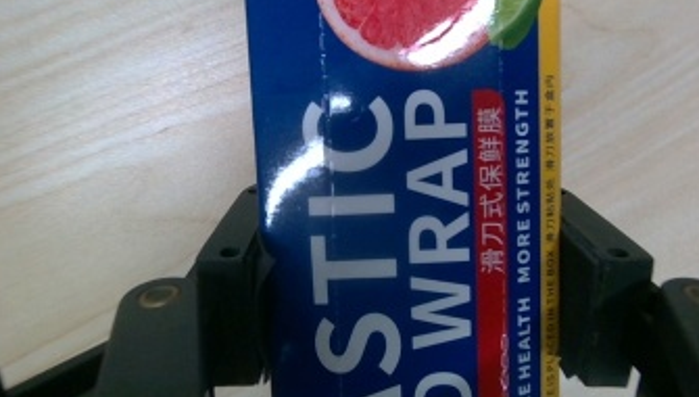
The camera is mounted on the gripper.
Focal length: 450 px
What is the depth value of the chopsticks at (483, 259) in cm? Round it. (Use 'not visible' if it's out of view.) not visible
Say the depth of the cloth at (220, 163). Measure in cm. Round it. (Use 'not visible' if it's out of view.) not visible
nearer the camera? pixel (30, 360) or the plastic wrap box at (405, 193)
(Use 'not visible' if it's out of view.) The plastic wrap box at (405, 193)
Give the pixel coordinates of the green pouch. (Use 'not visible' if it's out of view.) not visible
